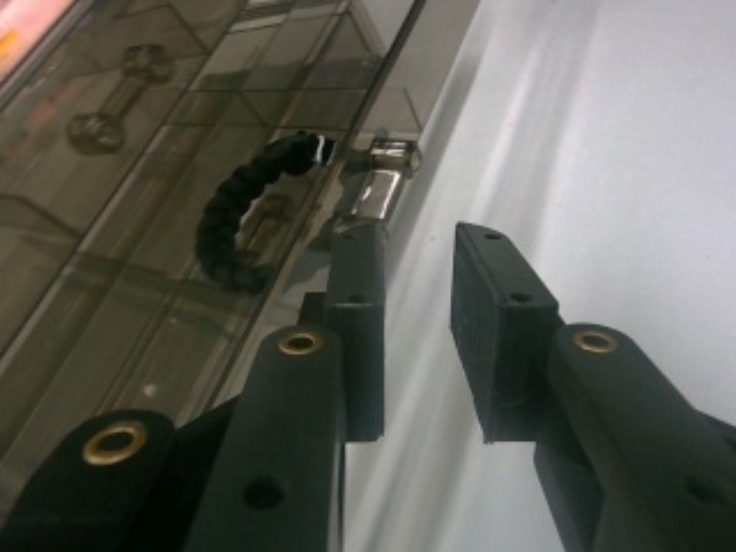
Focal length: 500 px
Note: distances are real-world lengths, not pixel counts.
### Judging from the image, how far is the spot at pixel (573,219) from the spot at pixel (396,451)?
9.1cm

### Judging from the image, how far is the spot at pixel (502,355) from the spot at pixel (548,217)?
9.5cm

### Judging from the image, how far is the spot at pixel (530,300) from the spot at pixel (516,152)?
11.7cm

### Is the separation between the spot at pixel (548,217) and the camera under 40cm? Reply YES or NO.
YES

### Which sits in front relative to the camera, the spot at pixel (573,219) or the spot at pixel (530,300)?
the spot at pixel (530,300)

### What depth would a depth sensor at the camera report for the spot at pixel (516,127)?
18.8cm

